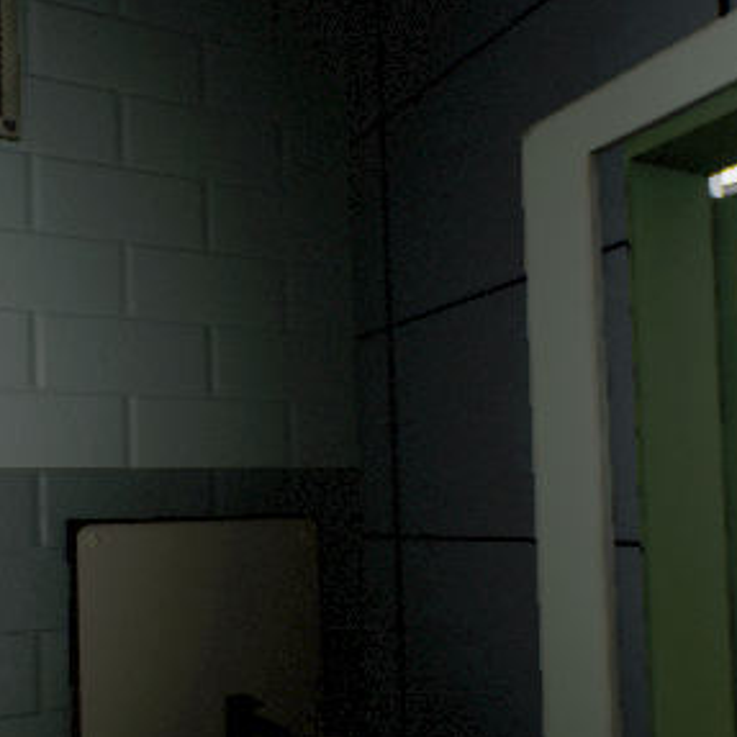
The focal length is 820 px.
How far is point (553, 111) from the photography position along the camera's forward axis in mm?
1633

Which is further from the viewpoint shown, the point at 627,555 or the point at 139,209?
the point at 139,209

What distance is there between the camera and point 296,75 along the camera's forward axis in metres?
2.12

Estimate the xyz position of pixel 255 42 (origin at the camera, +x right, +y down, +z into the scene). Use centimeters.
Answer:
(-29, -76, 207)

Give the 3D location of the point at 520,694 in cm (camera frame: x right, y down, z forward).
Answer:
(28, 62, 156)

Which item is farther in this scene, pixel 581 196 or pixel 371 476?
pixel 371 476

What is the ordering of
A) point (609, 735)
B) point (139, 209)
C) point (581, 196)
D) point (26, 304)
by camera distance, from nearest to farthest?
1. point (609, 735)
2. point (581, 196)
3. point (26, 304)
4. point (139, 209)

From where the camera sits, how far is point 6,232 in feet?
5.39

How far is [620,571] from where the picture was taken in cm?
142

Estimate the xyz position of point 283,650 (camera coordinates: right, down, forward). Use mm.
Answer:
(-195, 651, 1816)

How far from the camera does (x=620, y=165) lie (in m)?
1.50

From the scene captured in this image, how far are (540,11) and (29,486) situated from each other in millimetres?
1318

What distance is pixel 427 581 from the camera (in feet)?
5.92

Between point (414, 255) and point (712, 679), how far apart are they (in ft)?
3.37

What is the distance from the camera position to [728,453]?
1602 millimetres

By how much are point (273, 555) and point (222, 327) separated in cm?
54

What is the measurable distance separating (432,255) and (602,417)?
585mm

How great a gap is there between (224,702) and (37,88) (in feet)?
4.53

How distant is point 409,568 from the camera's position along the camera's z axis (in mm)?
1857

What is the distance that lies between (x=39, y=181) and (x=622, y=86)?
110 centimetres

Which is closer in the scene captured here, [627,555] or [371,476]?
[627,555]

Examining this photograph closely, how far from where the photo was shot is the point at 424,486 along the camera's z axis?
1.84 meters

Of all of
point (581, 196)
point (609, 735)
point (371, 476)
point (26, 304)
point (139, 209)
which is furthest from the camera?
point (371, 476)
